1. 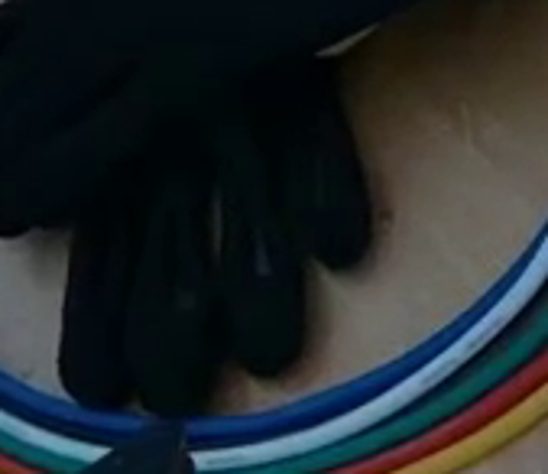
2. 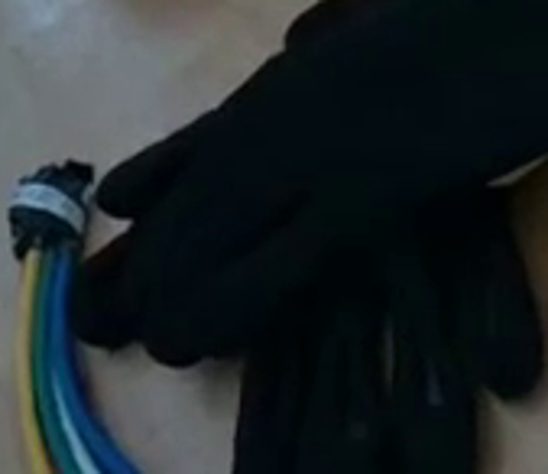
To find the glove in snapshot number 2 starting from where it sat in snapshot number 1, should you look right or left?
right

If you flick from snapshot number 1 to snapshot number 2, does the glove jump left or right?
right

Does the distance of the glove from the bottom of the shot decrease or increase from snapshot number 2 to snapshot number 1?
increase

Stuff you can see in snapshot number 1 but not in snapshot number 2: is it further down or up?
down

